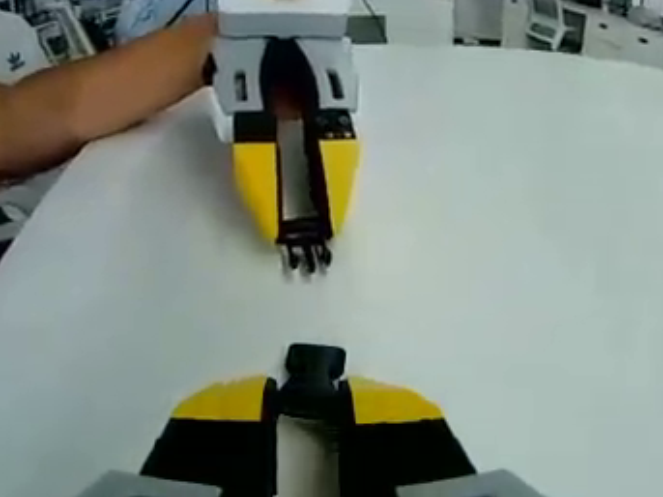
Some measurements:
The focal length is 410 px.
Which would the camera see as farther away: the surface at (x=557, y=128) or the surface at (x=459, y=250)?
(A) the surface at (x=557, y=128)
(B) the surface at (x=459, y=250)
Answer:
A
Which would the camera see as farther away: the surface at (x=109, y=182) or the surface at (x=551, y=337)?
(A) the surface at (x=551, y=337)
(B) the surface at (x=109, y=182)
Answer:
B
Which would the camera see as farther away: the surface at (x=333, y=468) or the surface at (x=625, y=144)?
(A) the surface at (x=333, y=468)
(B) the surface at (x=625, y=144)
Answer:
B
